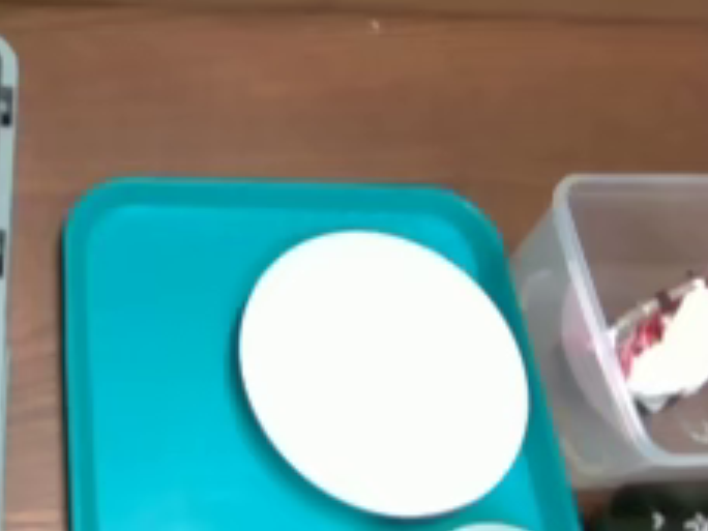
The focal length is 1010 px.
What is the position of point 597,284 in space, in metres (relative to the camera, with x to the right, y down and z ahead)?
(0.164, 0.012, 0.748)

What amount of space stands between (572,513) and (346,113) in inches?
12.34

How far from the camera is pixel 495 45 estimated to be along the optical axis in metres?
0.84

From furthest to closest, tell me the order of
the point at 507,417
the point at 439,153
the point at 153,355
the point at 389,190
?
1. the point at 439,153
2. the point at 389,190
3. the point at 507,417
4. the point at 153,355

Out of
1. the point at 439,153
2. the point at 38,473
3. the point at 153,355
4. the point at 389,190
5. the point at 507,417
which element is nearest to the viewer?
the point at 38,473

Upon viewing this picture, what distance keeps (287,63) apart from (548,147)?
0.686 feet

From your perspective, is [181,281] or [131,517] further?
[181,281]

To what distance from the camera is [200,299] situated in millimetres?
636

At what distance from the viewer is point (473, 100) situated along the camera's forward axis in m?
0.80

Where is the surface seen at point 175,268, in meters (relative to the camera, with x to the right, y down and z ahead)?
(-0.115, 0.002, 0.641)

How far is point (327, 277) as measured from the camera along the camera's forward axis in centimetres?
66.0

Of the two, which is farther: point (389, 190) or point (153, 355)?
point (389, 190)

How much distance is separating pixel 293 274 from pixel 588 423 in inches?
7.72

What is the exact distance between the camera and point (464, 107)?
0.80 meters

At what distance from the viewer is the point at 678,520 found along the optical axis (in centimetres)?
68.2

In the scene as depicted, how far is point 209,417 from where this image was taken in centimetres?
60.3

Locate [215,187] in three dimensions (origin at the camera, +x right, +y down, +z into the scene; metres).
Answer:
(-0.092, -0.051, 0.663)

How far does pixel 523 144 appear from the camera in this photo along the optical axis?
79.9 cm

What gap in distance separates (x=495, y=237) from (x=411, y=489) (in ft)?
0.64

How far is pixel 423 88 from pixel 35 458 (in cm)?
41.3

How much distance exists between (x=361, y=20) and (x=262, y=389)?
342 millimetres

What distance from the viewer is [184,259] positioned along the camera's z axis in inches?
25.42

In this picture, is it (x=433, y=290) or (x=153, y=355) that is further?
(x=433, y=290)
